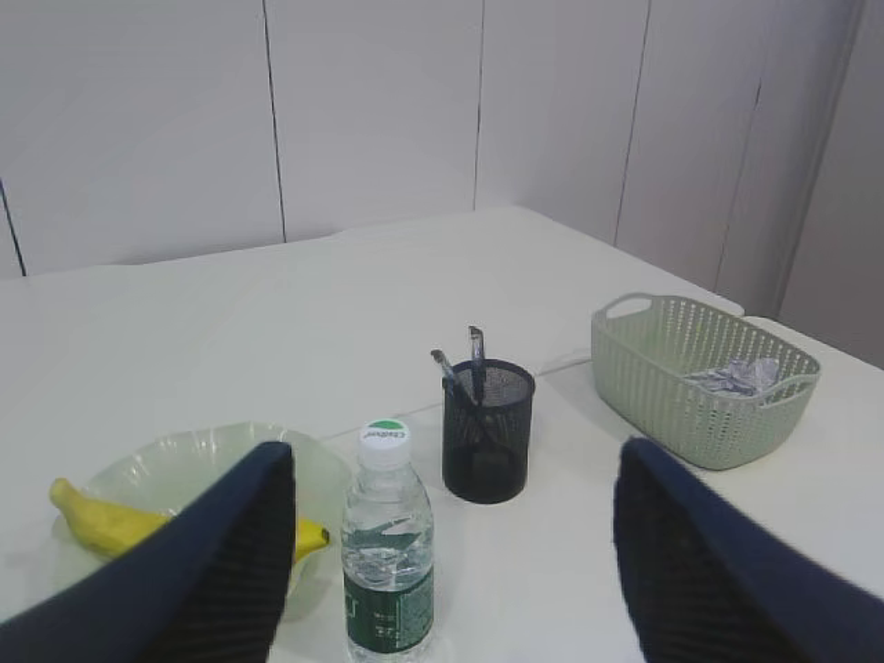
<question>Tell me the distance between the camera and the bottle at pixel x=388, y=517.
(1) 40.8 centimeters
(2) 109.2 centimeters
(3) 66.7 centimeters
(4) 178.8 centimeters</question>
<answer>1</answer>
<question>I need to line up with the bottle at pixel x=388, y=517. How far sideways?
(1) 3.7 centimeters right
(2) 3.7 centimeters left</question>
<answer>2</answer>
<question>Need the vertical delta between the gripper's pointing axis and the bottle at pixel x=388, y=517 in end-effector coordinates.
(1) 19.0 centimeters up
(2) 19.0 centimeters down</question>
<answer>2</answer>
